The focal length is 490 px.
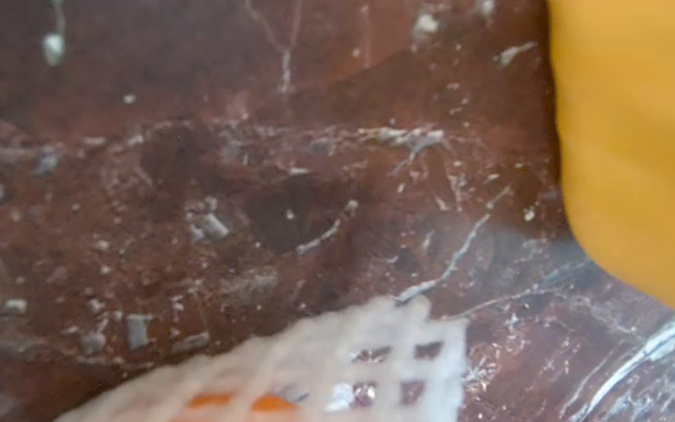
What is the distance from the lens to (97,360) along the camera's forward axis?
0.269 feet

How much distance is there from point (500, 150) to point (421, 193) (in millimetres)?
22

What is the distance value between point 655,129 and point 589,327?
92 mm

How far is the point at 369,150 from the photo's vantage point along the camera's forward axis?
10.4 centimetres

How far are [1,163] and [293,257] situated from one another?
0.188ft

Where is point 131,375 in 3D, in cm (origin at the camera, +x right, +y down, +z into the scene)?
(-4.0, 3.0, 8.7)

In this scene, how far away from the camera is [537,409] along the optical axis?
18.3 centimetres

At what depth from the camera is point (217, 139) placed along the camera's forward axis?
8.3cm

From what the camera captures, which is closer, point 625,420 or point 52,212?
point 52,212

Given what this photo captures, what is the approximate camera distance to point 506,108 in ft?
0.401

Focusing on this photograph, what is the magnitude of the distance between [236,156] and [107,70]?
2.6cm

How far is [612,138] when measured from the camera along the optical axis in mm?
116

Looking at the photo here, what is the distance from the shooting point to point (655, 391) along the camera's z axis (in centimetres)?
23.0

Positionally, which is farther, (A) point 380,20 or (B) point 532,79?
(B) point 532,79

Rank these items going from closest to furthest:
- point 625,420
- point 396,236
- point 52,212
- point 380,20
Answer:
point 52,212, point 380,20, point 396,236, point 625,420

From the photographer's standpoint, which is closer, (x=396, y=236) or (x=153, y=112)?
(x=153, y=112)

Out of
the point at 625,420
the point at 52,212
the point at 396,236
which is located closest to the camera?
the point at 52,212

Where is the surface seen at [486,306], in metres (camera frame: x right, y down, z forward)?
(0.038, 0.025, 0.145)

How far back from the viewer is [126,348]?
0.278 feet

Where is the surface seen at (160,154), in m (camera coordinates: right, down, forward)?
(-0.030, -0.009, 0.078)

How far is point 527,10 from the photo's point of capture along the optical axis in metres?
0.115

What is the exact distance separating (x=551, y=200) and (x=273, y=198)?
0.082 m

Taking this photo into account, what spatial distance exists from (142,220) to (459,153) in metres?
0.072
